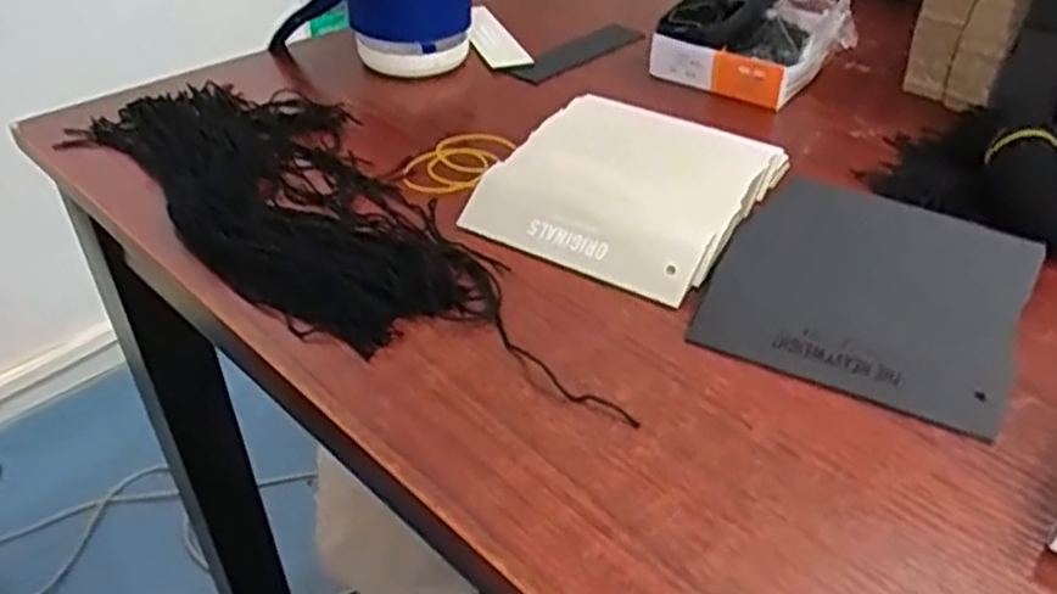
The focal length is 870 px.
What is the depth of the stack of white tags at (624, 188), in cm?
46.6
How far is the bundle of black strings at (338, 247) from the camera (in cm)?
45.2
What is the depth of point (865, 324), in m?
0.393
